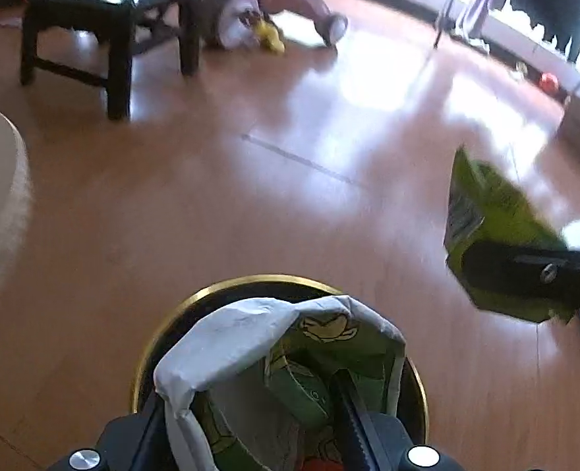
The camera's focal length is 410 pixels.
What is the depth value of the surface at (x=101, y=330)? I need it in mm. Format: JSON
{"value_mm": 548}
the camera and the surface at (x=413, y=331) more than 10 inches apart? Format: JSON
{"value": true}
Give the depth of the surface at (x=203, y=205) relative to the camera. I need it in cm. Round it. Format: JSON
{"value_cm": 77}
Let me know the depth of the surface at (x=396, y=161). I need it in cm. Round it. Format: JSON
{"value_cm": 107}
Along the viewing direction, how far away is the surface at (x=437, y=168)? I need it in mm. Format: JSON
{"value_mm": 1112}
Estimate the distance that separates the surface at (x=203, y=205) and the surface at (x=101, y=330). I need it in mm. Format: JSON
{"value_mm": 322}
